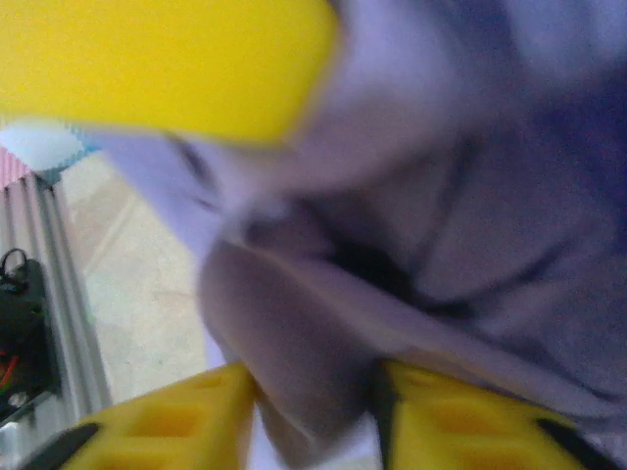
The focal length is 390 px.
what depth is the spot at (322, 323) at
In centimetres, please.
I'd estimate 7.2 cm.
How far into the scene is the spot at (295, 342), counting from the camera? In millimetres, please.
Close to 71 mm.
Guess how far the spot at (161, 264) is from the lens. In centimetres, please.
42.2 cm or so.
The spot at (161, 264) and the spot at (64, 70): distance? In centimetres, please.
Approximately 41.8 cm.
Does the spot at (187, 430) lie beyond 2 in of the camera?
yes
